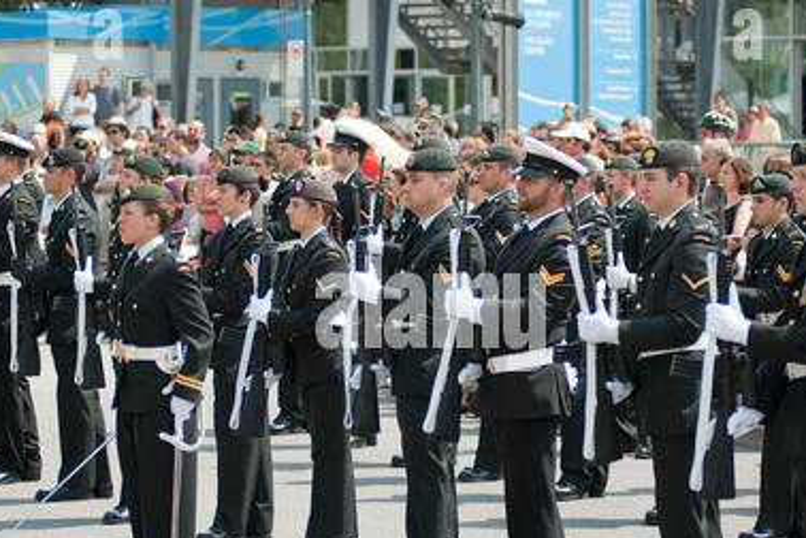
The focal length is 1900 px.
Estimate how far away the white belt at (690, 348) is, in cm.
780.5
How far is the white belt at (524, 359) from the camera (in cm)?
814.1
